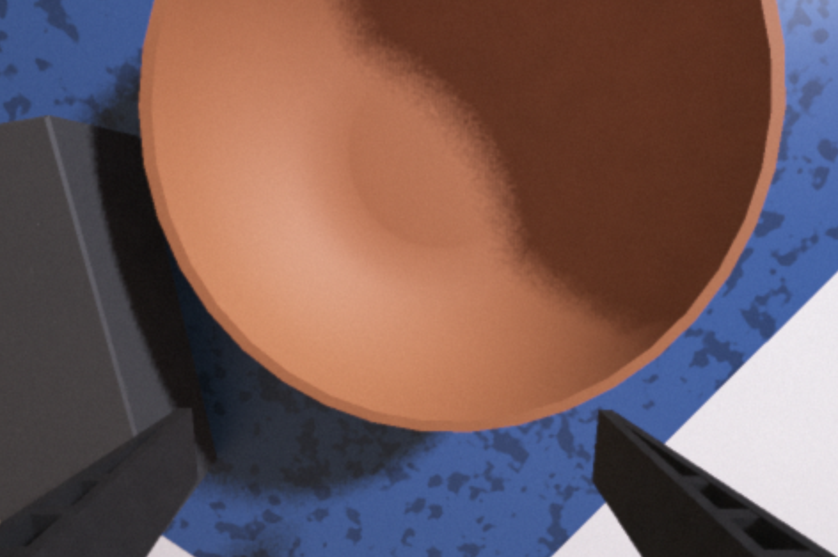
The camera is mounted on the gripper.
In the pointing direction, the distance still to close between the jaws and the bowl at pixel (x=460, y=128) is 0.063 m.
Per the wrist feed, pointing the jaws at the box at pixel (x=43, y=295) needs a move up.
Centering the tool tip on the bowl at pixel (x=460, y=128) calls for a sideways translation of 0.020 m to the right.
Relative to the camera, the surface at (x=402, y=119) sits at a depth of 0.148 m.
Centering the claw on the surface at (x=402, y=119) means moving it 0.002 m to the right and 0.074 m up.
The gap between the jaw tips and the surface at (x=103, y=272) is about 0.089 m.
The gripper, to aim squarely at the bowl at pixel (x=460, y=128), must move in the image up.
